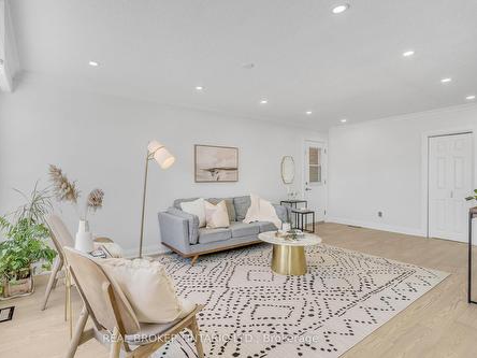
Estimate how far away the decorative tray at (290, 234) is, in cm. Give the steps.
Endpoints: (276, 234), (304, 234)
Actual size ~ 36.7 cm
Size in the image = 304 - 276 = 28 px
Focal length ~ 260 px
Distance = focal length * actual size / size in the image = 260 * 36.7 / 28 = 340.8 cm
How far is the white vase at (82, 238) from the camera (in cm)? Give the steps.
Endpoints: (84, 219), (83, 252)
Actual size ~ 25.7 cm
Size in the image = sqrt((84 - 83)**2 + (252 - 219)**2) = 33 px
Distance = focal length * actual size / size in the image = 260 * 25.7 / 33 = 202.5 cm
